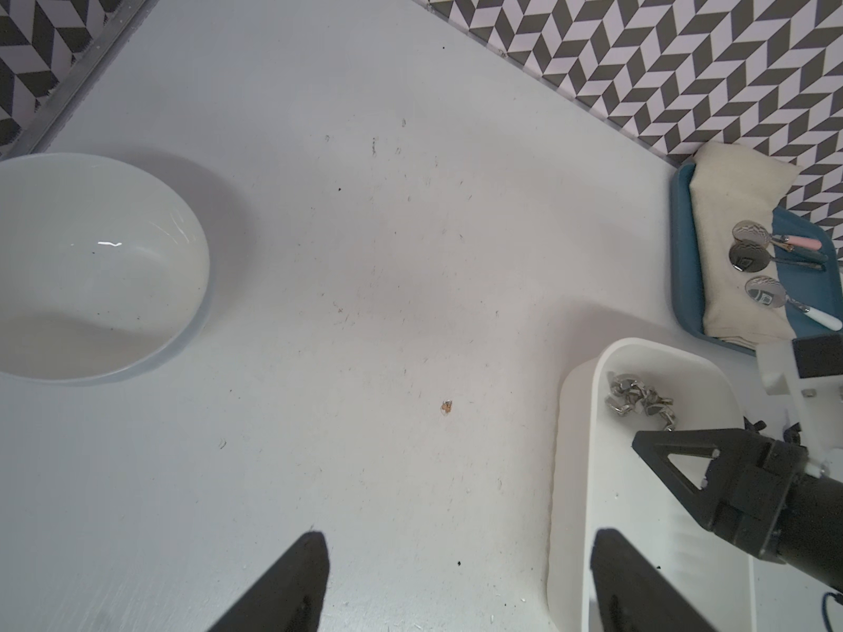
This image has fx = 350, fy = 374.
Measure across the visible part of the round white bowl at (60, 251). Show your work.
True size ≈ 12.7 cm
Edges: (58, 154), (58, 380)
Size in pixels = 380 - 154 = 226 px
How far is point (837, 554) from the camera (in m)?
0.192
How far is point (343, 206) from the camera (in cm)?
32.2
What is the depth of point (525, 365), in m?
0.342
